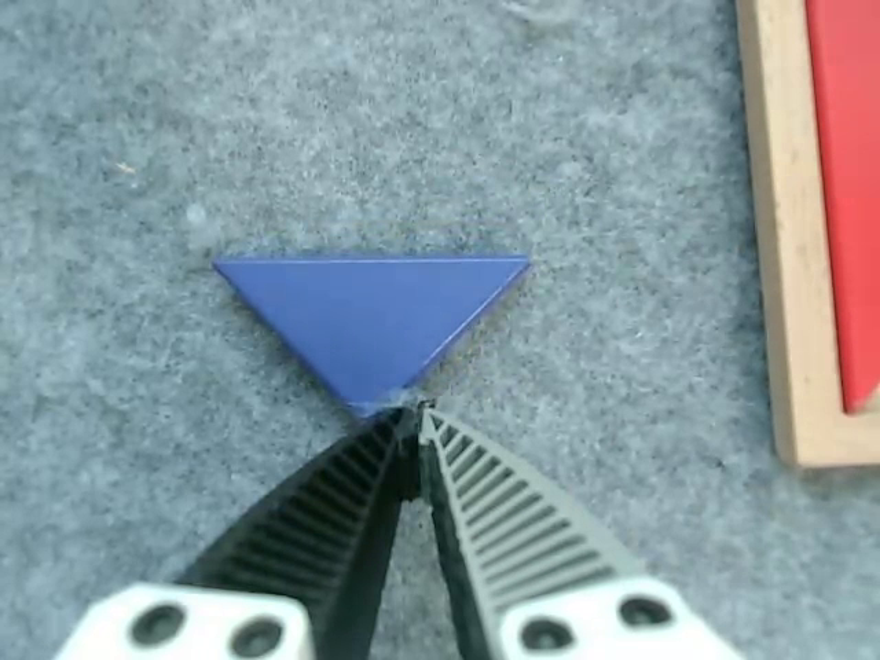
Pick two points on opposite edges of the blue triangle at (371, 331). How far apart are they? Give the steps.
Physical size ≈ 3.0 cm
Opposite edges: (371, 257), (372, 411)
Apparent size = √((372 − 371)² + (411 − 257)²) = 154 px
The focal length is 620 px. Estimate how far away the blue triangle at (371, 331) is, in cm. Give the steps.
Distance from the camera = focal length × physical size ÷ apparent size = 620 × 3.0 ÷ 154 = 12.1 cm
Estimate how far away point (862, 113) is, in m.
0.116
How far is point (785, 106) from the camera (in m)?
0.117
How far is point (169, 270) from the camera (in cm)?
13.0
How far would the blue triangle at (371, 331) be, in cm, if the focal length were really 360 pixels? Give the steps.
Distance from the camera = focal length × physical size ÷ apparent size = 360 × 3.0 ÷ 154 = 7.0 cm
